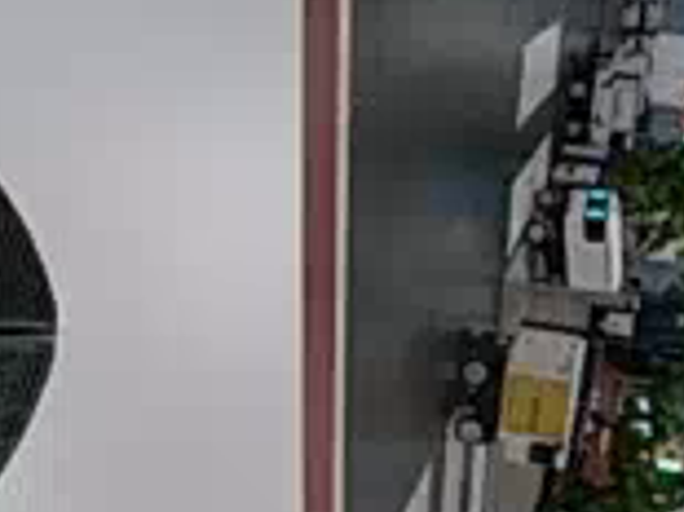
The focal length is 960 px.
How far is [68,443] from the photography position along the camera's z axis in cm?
33.1

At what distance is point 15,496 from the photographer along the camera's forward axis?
31.3 cm

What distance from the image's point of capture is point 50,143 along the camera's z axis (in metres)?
0.30

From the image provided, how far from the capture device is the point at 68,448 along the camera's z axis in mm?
332
